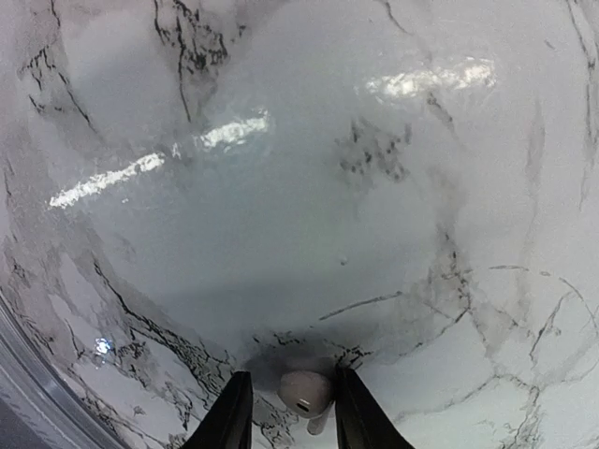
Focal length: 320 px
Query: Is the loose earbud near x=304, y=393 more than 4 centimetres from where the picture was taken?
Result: yes
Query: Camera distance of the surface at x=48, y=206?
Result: The depth is 7.5 centimetres.
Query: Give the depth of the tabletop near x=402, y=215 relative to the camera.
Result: About 7.0 centimetres from the camera.
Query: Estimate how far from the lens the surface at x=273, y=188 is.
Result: Roughly 7.0 centimetres from the viewpoint.
